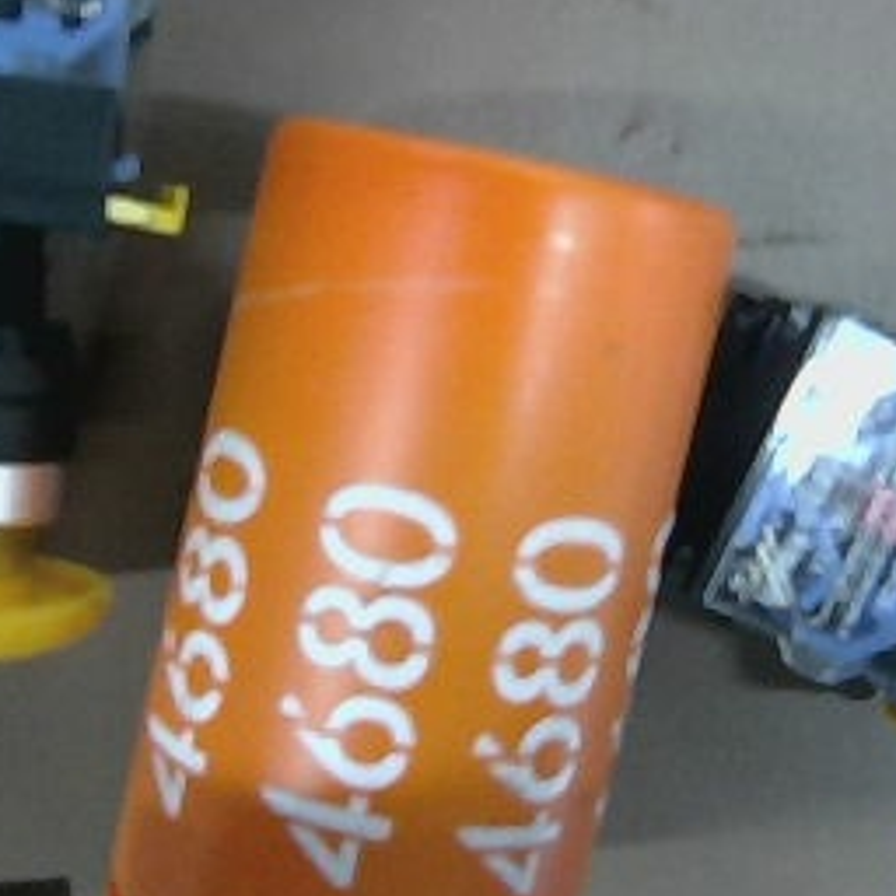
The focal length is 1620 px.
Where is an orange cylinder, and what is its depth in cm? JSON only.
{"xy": [467, 355], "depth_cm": 13.5}
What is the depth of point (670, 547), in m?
0.165
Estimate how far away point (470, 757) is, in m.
0.139
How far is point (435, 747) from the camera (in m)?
0.138
